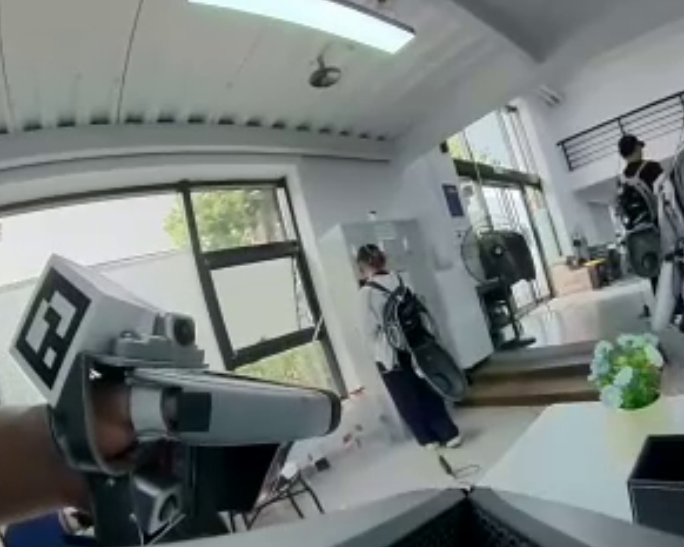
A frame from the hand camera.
Which object lies further away from the lens, the spot at (313, 163) or the spot at (398, 449)?
Answer: the spot at (313, 163)
Which object lies further away from the lens, the spot at (428, 268) or the spot at (363, 278)?
Answer: the spot at (428, 268)
Which object lies further away from the lens, the spot at (290, 336) or the spot at (313, 31)?
Answer: the spot at (290, 336)
does the spot at (297, 165) sit further than 700 centimetres away from the lens
True or false?
Answer: false
Distance between the spot at (428, 268) and the spot at (313, 31) please
Roughly is fine. Write numbers in words.
Answer: two hundred fifteen centimetres
How far do you reckon the spot at (290, 336) is from the spot at (363, 278)? Roughly is fine. Write numbers in words.
Answer: ninety-four centimetres
